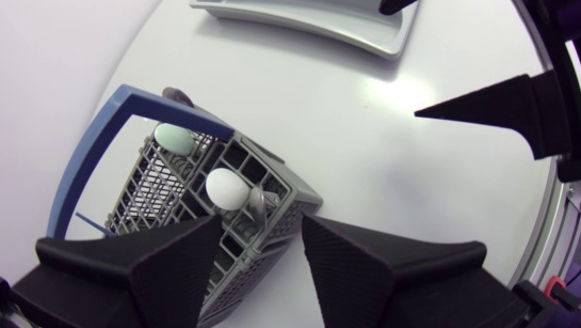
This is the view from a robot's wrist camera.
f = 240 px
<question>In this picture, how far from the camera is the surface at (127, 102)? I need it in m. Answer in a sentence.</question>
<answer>The depth of the surface at (127, 102) is 0.093 meters.</answer>
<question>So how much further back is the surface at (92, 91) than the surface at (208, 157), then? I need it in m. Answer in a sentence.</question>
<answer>Along the depth axis, the surface at (92, 91) lies beyond the surface at (208, 157) by 0.285 meters.</answer>
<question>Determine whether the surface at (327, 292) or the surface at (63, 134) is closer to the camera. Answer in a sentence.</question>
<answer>Checking the surface at (327, 292) against the surface at (63, 134), the one with less depth is the surface at (327, 292).</answer>
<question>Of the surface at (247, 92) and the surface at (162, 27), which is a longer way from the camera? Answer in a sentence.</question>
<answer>From the camera's viewpoint, the farther of the surface at (247, 92) and the surface at (162, 27) is the surface at (162, 27).</answer>
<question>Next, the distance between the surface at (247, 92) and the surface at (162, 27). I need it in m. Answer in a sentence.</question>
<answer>Between the surface at (247, 92) and the surface at (162, 27), the distance is 0.344 meters.</answer>
